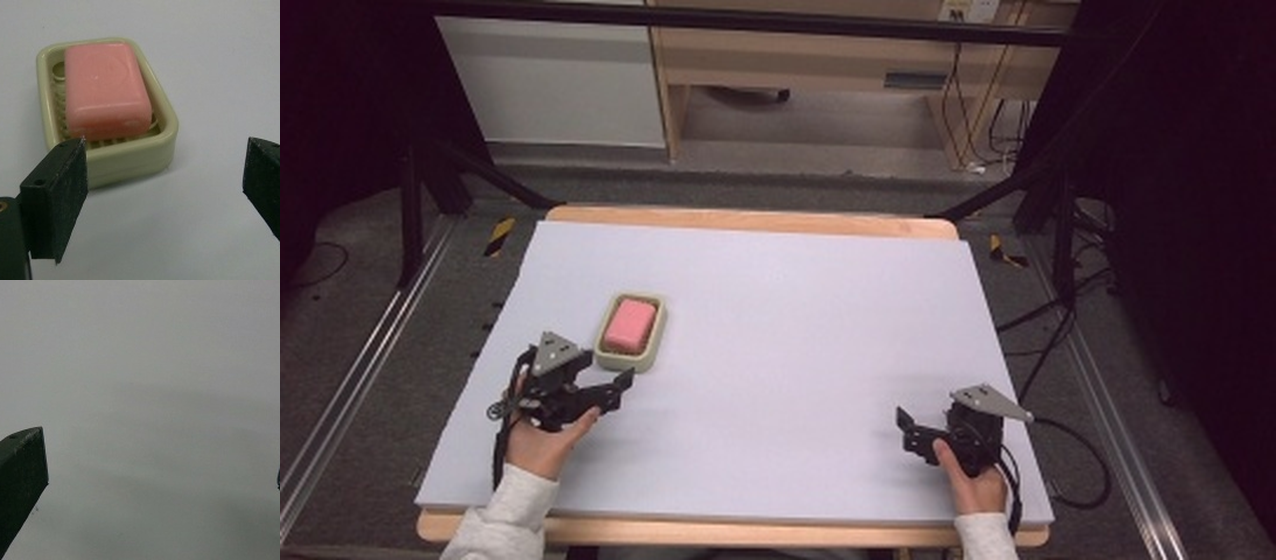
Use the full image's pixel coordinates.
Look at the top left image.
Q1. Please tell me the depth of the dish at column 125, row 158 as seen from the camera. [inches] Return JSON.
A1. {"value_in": 6}

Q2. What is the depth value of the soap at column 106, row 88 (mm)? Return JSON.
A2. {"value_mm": 163}

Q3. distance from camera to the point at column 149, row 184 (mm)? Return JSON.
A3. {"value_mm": 171}

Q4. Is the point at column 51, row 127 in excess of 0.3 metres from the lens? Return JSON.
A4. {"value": false}

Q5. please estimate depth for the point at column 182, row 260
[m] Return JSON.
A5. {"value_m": 0.14}

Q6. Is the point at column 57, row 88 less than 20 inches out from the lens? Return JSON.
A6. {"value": true}

